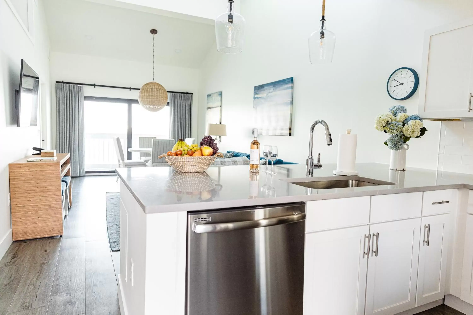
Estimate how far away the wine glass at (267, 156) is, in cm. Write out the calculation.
Endpoints: (268, 145), (266, 173)
Actual span ≈ 19.5 cm
Span in the image = sqrt((268 - 266)^2 + (173 - 145)^2) = 28 px
Focal length ≈ 300 px
Distance from the camera = focal length * actual span / span in the image = 300 * 19.5 / 28 = 208.9 cm
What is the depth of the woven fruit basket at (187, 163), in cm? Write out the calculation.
Endpoints: (164, 159), (215, 159)
Actual span ≈ 32.8 cm
Span in the image = 215 - 164 = 51 px
Distance from the camera = focal length * actual span / span in the image = 300 * 32.8 / 51 = 192.9 cm
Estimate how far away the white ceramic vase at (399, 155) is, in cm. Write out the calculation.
Endpoints: (405, 143), (401, 170)
Actual span ≈ 22.8 cm
Span in the image = sqrt((405 - 401)^2 + (170 - 143)^2) = 27 px
Distance from the camera = focal length * actual span / span in the image = 300 * 22.8 / 27 = 253.3 cm
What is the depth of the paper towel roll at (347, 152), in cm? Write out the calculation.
Endpoints: (347, 129), (347, 175)
Actual span ≈ 32.4 cm
Span in the image = 175 - 129 = 46 px
Distance from the camera = focal length * actual span / span in the image = 300 * 32.4 / 46 = 211.3 cm
